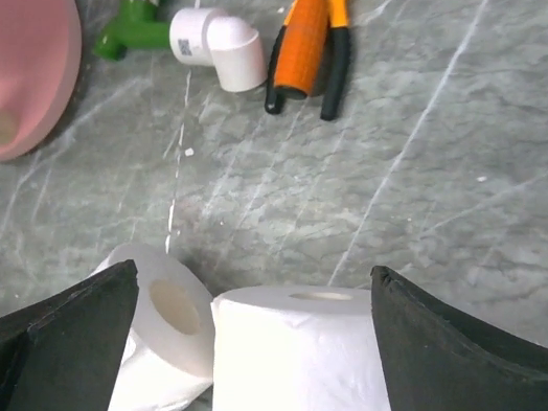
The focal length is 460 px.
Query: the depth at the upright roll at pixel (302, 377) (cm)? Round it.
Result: Maybe 19 centimeters.
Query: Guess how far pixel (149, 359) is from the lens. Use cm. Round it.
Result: Approximately 23 centimeters.
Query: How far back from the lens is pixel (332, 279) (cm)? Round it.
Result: The camera is 30 centimeters from pixel (332, 279).
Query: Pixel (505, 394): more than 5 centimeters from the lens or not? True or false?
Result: true
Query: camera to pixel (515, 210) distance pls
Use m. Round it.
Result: The depth is 0.27 meters.
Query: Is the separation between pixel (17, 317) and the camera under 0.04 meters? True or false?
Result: false
